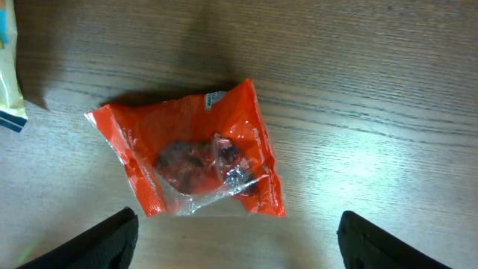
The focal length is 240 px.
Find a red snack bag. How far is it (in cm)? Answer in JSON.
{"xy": [190, 142], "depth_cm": 16.9}
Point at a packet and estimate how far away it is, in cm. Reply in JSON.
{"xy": [12, 107], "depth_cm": 19.2}
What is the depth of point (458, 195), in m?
0.221
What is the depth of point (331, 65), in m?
0.171
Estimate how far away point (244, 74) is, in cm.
17.9
